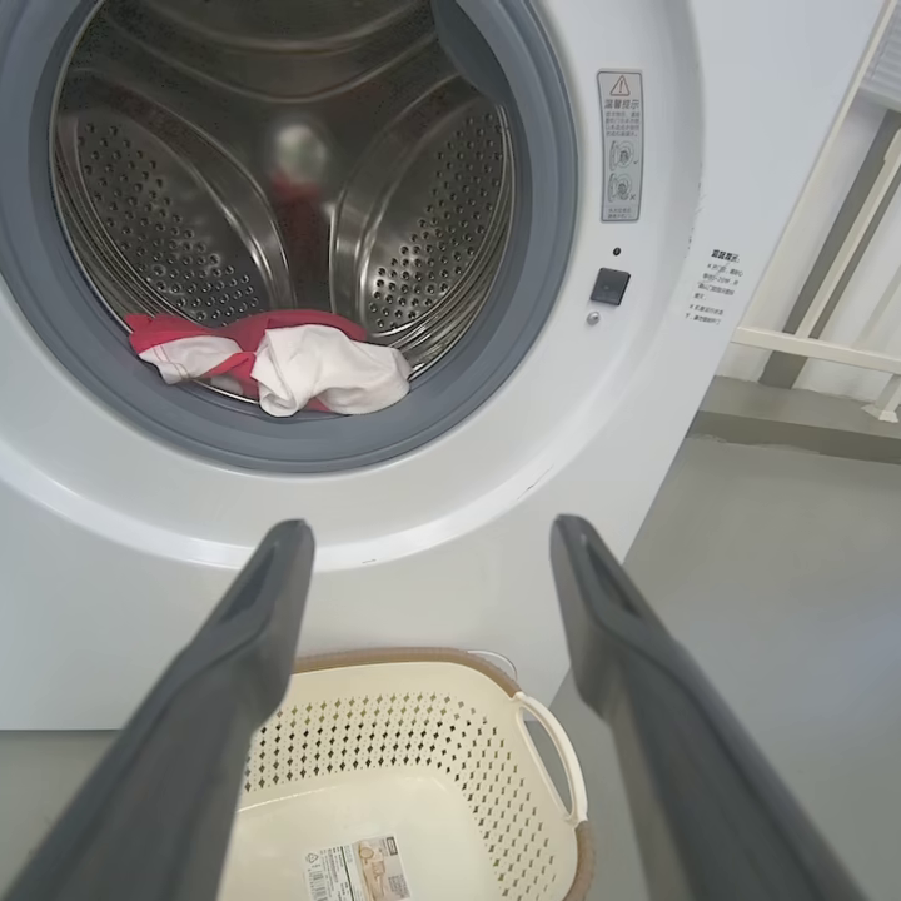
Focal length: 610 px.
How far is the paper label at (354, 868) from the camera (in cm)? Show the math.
Actual span ≈ 8.1 cm
Edges: (307, 868), (402, 868)
Span in the image = 402 − 307 = 95 px
Depth = focal length × actual span / span in the image = 610 × 8.1 / 95 = 52.0 cm
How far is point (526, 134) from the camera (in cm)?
33.9
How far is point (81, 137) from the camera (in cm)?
36.9
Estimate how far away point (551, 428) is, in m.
0.454
